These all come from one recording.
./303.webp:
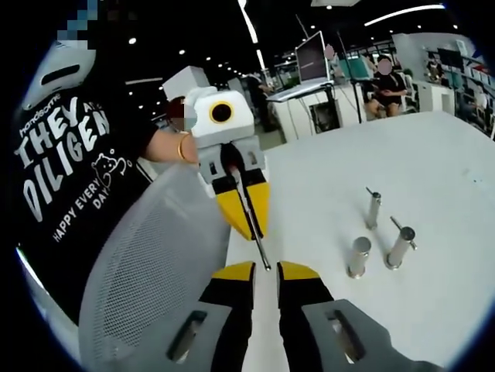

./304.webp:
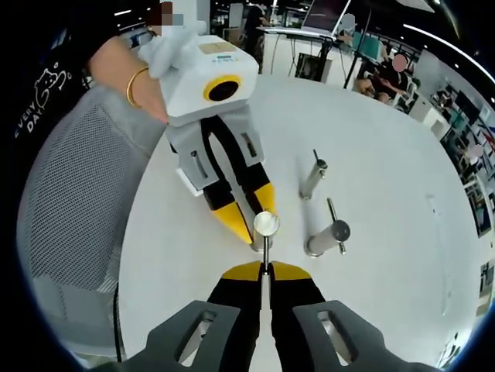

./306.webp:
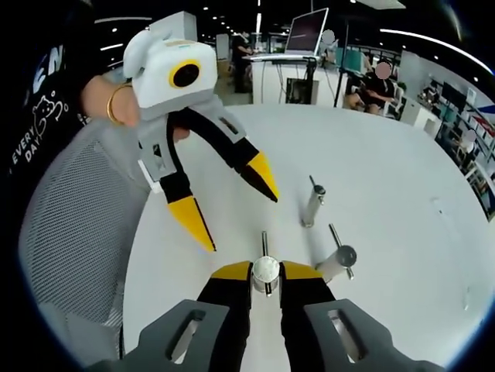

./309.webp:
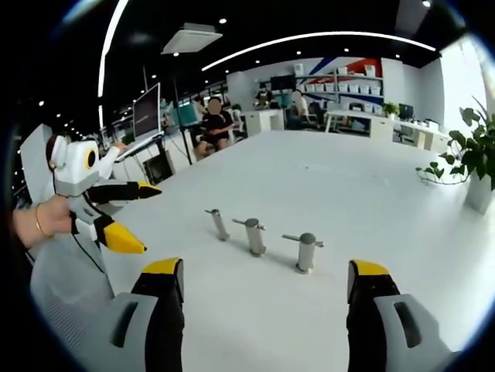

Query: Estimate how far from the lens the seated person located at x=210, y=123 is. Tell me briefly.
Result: Looks like 232.3 centimeters.
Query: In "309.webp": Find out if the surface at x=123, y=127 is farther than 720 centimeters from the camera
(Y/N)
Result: N
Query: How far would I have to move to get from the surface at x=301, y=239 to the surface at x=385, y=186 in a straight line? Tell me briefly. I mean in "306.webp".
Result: Close to 20.5 centimeters.
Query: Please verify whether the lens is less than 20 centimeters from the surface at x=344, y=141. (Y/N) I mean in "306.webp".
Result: N
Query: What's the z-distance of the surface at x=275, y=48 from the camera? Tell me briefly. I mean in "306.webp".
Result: About 234.0 centimeters from the camera.
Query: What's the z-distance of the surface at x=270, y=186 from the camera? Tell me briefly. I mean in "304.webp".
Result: About 15.8 centimeters from the camera.
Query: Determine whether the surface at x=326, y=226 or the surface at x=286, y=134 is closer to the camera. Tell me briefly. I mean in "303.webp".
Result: That's the surface at x=326, y=226.
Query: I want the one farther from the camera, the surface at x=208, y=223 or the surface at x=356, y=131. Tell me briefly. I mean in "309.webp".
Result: The surface at x=356, y=131 is further away.
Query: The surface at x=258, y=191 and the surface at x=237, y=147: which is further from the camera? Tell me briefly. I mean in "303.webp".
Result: The surface at x=237, y=147, it's more distant.
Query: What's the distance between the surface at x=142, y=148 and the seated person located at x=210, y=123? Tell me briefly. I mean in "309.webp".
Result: 193.5 centimeters or so.
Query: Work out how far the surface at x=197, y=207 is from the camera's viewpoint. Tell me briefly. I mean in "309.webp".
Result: 38.7 centimeters.
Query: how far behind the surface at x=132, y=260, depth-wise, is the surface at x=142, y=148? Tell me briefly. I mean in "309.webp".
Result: 34.6 centimeters farther.
